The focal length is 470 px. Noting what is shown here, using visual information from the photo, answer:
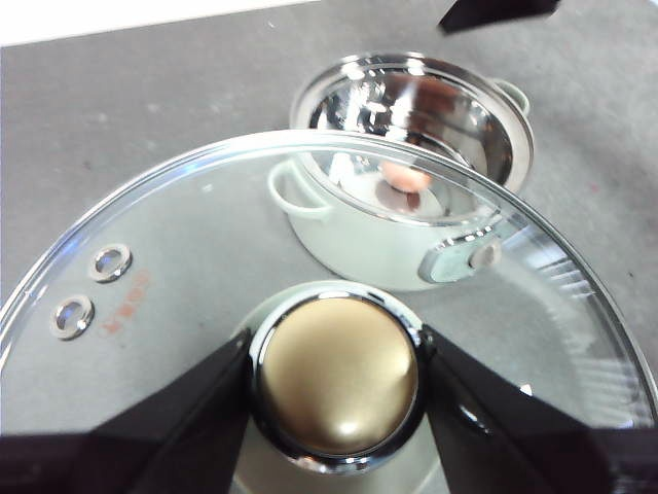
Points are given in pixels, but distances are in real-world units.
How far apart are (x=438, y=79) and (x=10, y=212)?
48.8 cm

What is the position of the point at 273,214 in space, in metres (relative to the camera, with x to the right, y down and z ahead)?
(-0.073, -0.038, 0.541)

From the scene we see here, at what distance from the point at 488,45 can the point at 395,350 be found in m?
0.81

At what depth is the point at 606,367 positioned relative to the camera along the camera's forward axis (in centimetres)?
16.8

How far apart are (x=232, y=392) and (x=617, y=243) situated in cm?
59.6

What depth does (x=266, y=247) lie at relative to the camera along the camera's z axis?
51.7 centimetres

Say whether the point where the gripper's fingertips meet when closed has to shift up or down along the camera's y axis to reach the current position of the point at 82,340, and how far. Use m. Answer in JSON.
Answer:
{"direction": "down", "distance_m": 0.060}

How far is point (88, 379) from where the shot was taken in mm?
421

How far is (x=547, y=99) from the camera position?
2.325 ft

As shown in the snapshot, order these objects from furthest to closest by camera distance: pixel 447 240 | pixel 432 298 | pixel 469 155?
pixel 469 155 > pixel 432 298 > pixel 447 240

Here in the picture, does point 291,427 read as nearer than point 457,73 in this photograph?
Yes

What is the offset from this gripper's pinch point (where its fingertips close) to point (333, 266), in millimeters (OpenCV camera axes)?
(-3, -8, 338)

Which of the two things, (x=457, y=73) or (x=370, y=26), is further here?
(x=370, y=26)

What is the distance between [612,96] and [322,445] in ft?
2.68

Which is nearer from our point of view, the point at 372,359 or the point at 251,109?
the point at 372,359

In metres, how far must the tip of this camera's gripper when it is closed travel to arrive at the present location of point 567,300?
0.10

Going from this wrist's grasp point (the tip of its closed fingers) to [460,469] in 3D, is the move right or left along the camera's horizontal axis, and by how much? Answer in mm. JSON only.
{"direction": "right", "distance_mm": 20}

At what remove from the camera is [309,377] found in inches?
3.58

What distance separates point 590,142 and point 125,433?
28.82 inches

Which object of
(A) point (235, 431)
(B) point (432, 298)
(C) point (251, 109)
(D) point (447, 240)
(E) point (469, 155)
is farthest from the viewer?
(C) point (251, 109)

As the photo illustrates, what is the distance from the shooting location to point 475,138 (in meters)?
0.52

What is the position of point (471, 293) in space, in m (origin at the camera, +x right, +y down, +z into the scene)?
(0.146, 0.050, 0.507)

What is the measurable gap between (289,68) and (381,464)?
685 millimetres

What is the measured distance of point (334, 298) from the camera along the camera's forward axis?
4.00 inches

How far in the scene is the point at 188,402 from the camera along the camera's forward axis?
0.236 feet

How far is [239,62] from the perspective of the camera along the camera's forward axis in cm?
69.3

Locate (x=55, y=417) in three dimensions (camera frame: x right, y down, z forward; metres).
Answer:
(-0.241, 0.145, 0.401)
